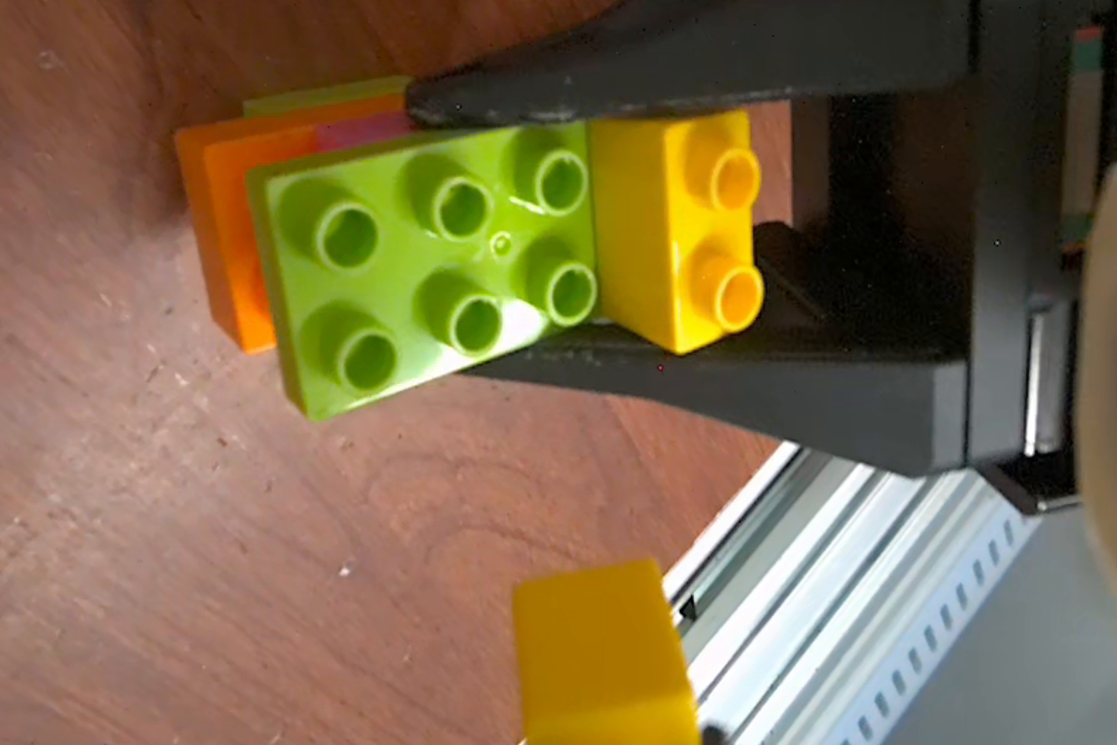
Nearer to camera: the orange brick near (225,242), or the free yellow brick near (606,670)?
The free yellow brick.
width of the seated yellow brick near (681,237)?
2.4 centimeters or so.
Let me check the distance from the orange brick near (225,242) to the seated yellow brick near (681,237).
I get 7.4 centimeters.
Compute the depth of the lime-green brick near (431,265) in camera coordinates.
Approximately 13.9 centimeters.
